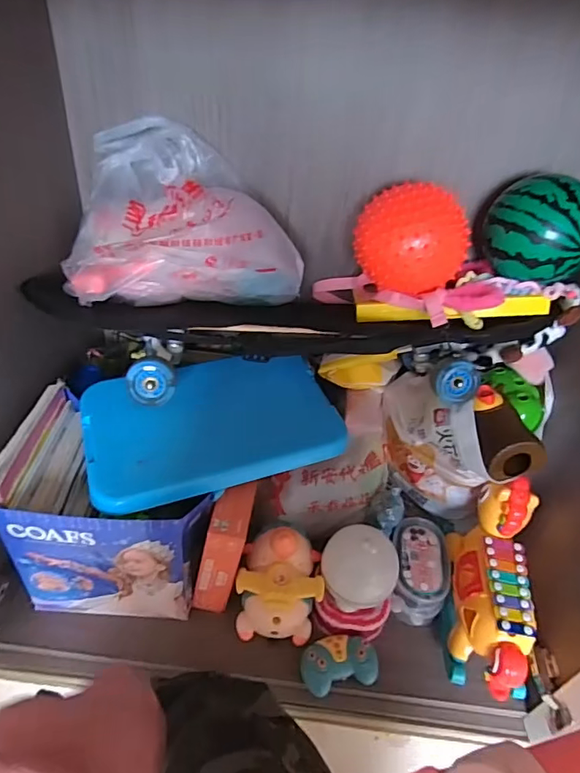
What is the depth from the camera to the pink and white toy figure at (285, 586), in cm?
76.9
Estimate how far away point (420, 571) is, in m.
0.799
